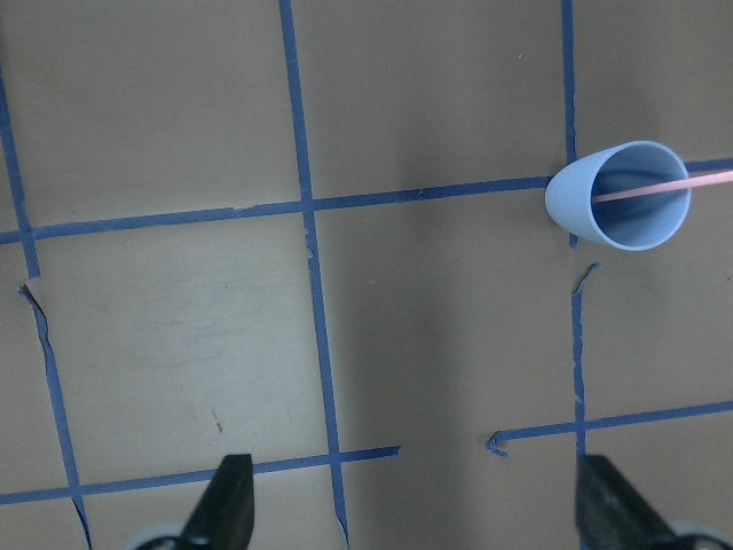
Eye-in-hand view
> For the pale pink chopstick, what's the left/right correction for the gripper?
Right by 8.2 inches.
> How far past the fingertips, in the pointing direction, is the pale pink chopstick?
Roughly 9.5 inches.
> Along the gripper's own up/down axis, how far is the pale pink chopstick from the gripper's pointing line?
Up by 3.8 inches.
